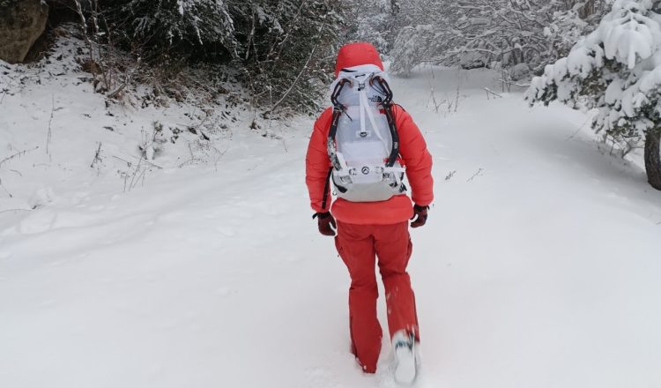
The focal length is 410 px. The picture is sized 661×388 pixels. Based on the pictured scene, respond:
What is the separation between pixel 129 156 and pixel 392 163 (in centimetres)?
503

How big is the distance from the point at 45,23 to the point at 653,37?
8388 millimetres

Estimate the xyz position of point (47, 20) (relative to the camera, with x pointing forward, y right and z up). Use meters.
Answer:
(6.48, -4.53, 2.77)

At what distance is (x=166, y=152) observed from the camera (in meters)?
6.37

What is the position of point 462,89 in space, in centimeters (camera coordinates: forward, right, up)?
(1112, 362, 287)

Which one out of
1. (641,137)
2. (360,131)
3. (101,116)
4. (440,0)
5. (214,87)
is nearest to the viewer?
(360,131)

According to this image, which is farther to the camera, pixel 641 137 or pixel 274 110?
pixel 274 110

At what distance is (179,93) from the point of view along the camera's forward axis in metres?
7.70

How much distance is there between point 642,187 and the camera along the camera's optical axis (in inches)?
213

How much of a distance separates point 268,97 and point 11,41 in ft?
15.7

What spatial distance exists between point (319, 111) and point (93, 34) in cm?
525

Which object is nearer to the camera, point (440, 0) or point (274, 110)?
point (274, 110)

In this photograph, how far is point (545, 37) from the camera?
31.6 feet

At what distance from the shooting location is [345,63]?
204 cm

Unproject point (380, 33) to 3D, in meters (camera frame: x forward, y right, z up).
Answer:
(27.19, 3.34, 10.73)

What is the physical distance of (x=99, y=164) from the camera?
5.47m

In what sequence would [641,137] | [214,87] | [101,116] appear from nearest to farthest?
[641,137], [101,116], [214,87]

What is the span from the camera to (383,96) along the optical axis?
202cm

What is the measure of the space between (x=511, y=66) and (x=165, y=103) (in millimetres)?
9239

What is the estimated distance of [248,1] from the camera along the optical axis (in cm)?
776

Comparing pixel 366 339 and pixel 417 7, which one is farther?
pixel 417 7

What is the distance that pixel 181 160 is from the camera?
6.36m

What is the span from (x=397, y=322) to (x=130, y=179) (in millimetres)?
4581
